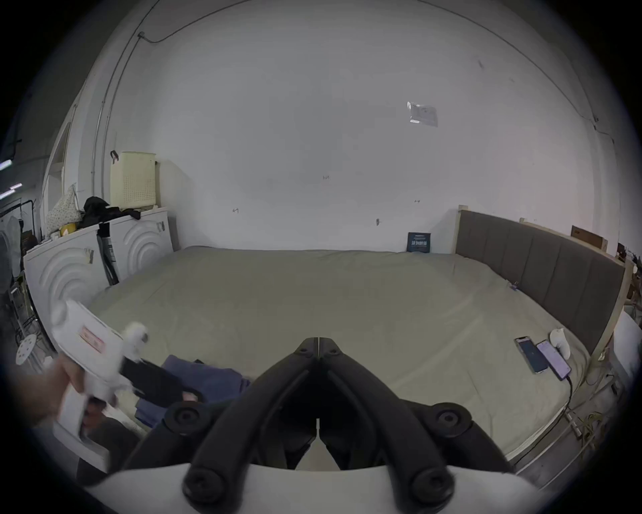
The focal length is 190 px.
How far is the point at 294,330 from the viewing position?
47.3 centimetres

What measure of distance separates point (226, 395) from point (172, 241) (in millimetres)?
1646

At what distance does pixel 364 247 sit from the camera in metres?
1.251

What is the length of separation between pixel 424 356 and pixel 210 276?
2.814 ft

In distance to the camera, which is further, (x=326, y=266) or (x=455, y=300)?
(x=326, y=266)

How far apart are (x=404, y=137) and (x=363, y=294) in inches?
42.03

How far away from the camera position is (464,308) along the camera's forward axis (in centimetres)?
50.4

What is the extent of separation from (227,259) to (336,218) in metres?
0.717

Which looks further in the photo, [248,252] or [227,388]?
[248,252]

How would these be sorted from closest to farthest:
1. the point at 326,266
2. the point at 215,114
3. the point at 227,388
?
1. the point at 227,388
2. the point at 326,266
3. the point at 215,114

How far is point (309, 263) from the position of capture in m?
0.949

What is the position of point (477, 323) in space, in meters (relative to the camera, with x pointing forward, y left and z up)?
(0.428, -0.478, -0.200)

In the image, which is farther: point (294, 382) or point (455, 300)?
point (455, 300)

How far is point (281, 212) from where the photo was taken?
4.015 feet

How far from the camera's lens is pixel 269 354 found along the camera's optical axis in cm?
38.8

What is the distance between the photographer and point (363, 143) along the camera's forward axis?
3.449 ft

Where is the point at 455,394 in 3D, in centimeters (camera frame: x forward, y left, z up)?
(25.1, -26.8, -27.3)

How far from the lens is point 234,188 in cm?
119.4

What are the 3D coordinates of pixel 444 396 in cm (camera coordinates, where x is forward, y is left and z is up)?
(25.2, -24.2, -27.2)

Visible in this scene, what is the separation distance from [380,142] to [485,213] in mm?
979

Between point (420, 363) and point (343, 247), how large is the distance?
0.969 metres

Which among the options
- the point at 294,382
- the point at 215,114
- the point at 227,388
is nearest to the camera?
the point at 294,382

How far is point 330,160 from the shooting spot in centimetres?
110.1
